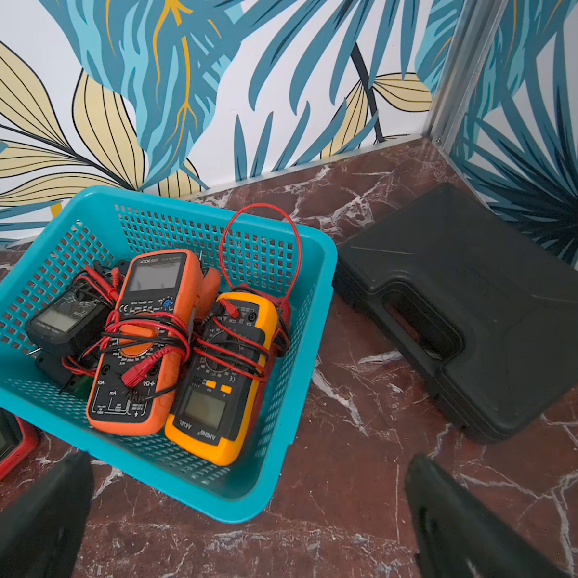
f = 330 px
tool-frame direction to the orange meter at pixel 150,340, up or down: down
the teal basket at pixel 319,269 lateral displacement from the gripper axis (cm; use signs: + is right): +7.8
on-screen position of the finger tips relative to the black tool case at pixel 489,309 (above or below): below
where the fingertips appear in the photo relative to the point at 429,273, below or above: below
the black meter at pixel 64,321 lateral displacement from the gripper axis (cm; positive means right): -20.1
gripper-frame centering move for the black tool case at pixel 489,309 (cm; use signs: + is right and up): (+24.4, -7.8)
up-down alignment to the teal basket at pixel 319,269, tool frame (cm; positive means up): -5.2
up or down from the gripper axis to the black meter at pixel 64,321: down
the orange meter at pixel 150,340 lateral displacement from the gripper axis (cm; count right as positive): -8.6
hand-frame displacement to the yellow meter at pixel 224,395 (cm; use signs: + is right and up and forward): (-1.8, -12.0, +15.1)
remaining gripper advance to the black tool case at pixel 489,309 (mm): 219
